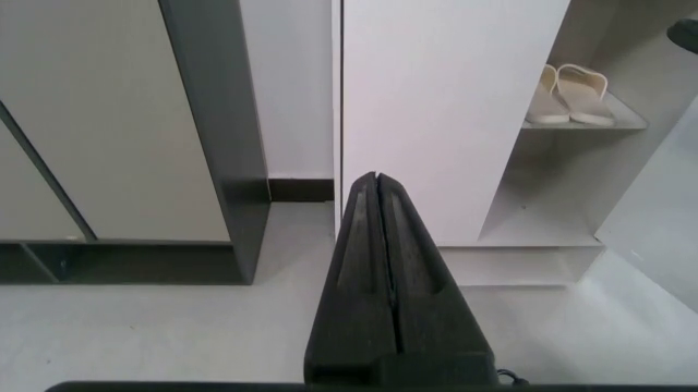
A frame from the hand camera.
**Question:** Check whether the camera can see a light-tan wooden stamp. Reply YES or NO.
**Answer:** NO.

**Question:** How far does the spot at 301,45 lie from the point of view of this shot in cm? Digits only.
**Answer:** 75.1

**Question:** Give the pixel coordinates of a dark grey cabinet.
**Answer:** 213,110

